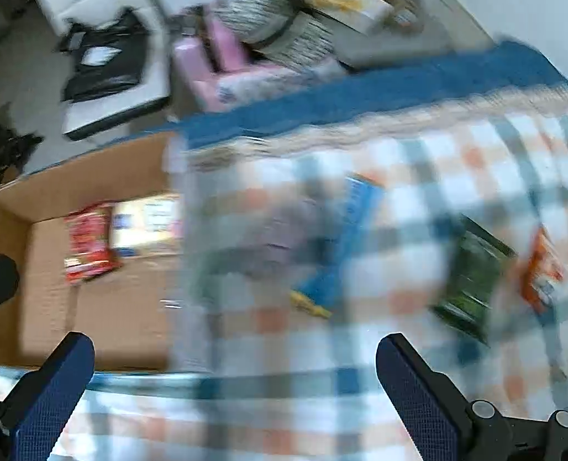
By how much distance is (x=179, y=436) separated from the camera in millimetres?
317

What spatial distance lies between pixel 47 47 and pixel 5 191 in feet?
9.961

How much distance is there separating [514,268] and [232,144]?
404 mm

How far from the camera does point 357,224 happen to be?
38.7 cm

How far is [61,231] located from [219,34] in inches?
33.05

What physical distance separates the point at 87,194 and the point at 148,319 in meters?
0.203

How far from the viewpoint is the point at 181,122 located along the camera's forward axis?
0.503 metres

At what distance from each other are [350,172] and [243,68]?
0.832 meters

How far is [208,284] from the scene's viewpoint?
1.224ft

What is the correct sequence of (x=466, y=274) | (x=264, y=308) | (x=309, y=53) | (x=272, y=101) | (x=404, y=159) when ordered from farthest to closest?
(x=309, y=53), (x=272, y=101), (x=404, y=159), (x=264, y=308), (x=466, y=274)

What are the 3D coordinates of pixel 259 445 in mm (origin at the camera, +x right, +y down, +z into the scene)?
(-18, 227, 307)

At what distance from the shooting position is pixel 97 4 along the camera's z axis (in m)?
0.938

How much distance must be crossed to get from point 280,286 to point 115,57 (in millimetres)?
1113

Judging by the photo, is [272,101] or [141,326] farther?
[272,101]

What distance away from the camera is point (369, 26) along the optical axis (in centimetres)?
91.7

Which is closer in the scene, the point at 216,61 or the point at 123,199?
the point at 123,199

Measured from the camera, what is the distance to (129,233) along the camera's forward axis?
0.368 meters

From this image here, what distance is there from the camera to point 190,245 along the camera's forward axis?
323 millimetres

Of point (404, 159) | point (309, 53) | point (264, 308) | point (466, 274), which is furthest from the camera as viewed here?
point (309, 53)

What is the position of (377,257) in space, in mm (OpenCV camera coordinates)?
(106, 30, 372)

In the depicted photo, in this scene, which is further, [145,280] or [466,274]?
[145,280]

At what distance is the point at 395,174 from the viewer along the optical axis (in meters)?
0.406

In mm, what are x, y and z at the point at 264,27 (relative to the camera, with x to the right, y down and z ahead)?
(-40, -622, 909)
